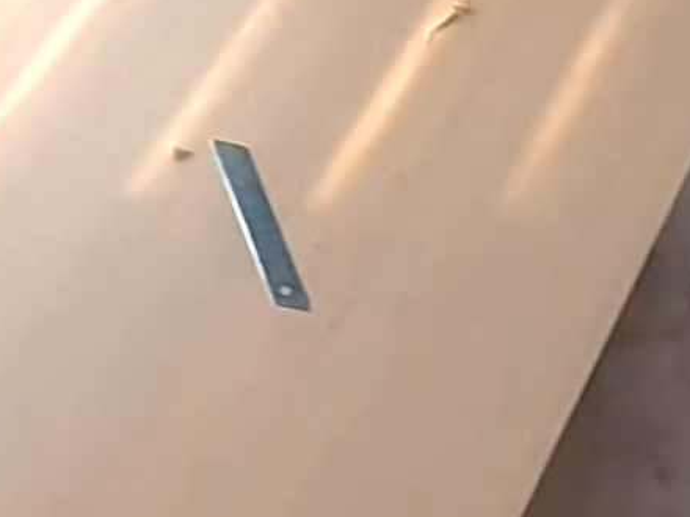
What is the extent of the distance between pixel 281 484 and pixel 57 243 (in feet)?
0.534

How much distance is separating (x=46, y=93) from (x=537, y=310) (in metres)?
0.275

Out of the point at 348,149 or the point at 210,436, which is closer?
the point at 210,436

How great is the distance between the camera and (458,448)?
476 millimetres

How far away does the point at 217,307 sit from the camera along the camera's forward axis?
492 mm

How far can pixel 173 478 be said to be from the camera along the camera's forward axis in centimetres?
46.5

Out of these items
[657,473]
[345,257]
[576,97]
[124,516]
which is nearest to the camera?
[124,516]

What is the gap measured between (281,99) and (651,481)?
1.002 meters

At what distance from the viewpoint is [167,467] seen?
1.532ft

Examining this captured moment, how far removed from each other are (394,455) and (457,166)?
160mm

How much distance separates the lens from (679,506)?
4.337ft

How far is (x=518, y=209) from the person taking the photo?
0.533 m

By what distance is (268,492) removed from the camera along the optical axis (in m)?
0.467

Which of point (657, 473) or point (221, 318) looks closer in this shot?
point (221, 318)

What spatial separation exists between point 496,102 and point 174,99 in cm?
17.4

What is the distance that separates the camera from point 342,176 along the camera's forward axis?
528mm

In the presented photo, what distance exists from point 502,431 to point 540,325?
59mm

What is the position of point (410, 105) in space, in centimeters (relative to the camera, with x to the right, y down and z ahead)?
(3.5, -8.2, 55.0)

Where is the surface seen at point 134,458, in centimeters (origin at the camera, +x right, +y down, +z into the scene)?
(-10.0, 9.5, 46.7)

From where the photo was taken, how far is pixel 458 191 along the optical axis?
1.751 feet

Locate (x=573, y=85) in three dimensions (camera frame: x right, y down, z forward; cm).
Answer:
(12.5, -9.5, 56.9)

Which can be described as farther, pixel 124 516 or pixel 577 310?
pixel 577 310

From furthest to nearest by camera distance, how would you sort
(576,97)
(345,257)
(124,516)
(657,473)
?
1. (657,473)
2. (576,97)
3. (345,257)
4. (124,516)
